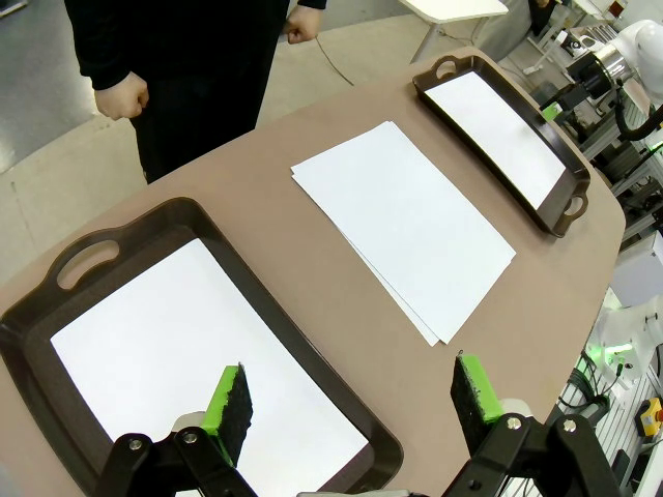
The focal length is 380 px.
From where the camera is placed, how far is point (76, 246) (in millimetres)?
337

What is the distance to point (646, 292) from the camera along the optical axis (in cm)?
128.5

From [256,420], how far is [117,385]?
5.84 inches

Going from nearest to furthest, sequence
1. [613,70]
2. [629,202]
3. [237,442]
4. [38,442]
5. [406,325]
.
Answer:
[237,442], [38,442], [406,325], [613,70], [629,202]

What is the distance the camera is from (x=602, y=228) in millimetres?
668

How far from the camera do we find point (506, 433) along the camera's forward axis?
0.083 meters

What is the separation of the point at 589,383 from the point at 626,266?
1.092 meters

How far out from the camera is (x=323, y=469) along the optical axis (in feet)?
1.135

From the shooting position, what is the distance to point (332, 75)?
1928 millimetres

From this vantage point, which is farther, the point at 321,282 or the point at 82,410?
the point at 321,282

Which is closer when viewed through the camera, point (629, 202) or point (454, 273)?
point (454, 273)

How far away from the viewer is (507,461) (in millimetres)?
74

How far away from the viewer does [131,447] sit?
0.277 feet

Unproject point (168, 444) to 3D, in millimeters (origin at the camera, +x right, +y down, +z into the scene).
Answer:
(-48, 57, 93)

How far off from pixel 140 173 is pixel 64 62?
1012 mm

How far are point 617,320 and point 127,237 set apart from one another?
96.3 cm

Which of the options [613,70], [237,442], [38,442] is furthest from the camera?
[613,70]

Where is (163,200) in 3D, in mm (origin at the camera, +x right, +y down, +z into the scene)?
(-202, -63, 420)

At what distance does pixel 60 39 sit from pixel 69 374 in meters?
2.322

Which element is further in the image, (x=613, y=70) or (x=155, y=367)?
(x=613, y=70)

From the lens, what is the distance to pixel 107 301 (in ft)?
1.153

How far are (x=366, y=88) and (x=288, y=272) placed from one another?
368mm

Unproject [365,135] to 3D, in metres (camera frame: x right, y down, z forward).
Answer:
(0.054, -0.179, 0.552)
